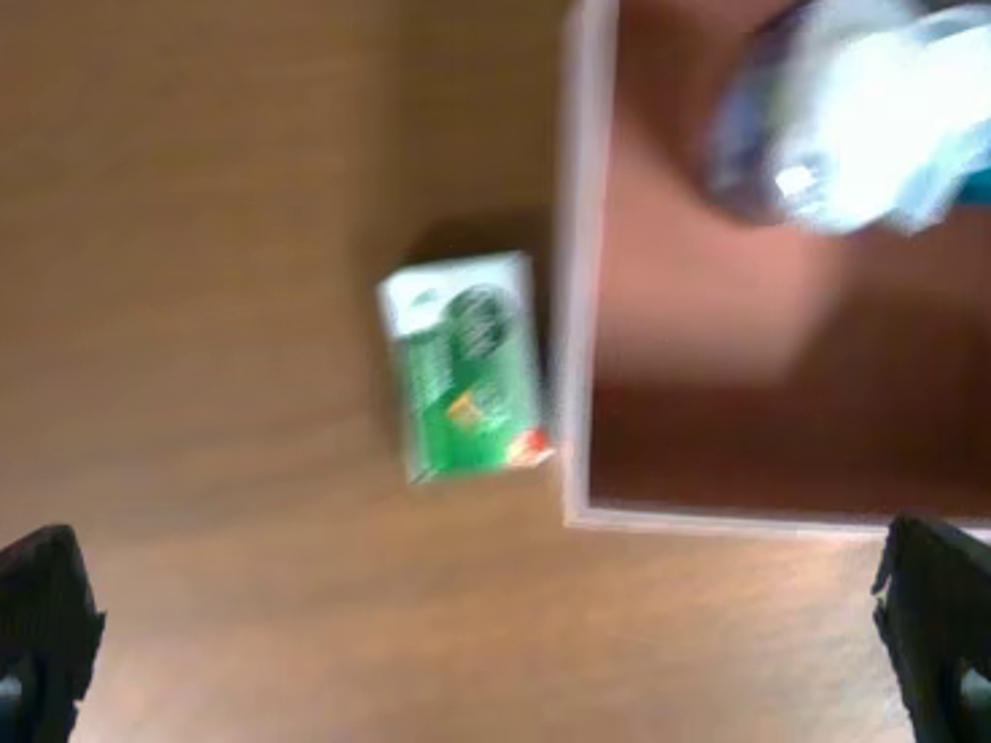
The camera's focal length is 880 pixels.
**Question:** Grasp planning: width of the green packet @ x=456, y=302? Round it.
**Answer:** 6 centimeters

